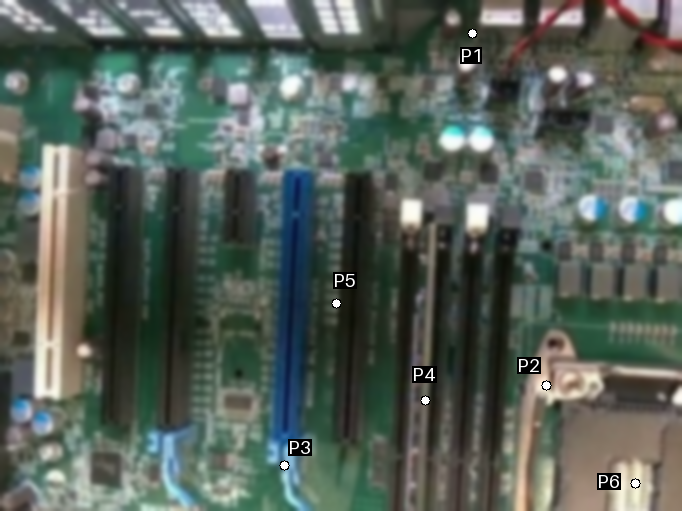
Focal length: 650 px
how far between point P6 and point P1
Roughly 16.0 centimeters.

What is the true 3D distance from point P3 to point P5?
Roughly 5.9 centimeters.

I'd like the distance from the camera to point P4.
Roughly 21.2 centimeters.

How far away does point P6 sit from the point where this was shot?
Roughly 20.5 centimeters.

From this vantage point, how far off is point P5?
Roughly 22.2 centimeters.

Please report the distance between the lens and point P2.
Roughly 21.0 centimeters.

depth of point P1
Roughly 22.0 centimeters.

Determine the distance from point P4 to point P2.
Roughly 4.1 centimeters.

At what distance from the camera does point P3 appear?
Roughly 22.0 centimeters.

